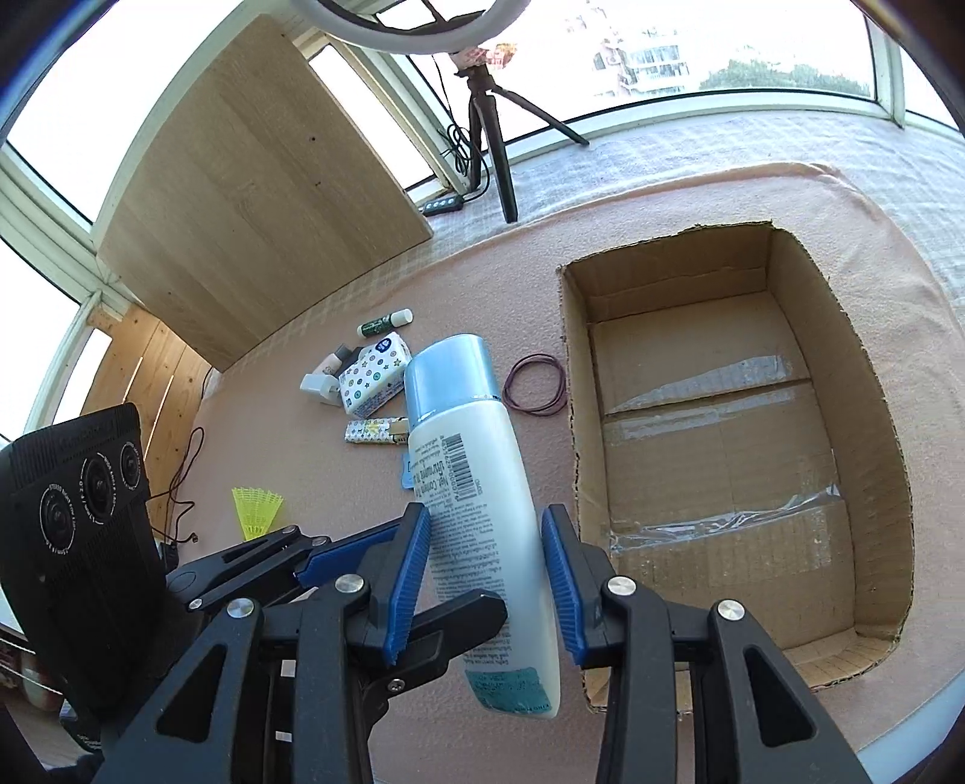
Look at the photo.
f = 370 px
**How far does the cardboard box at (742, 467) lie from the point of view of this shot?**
Around 18 cm.

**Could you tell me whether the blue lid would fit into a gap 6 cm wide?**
Yep.

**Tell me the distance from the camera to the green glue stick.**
Around 39 cm.

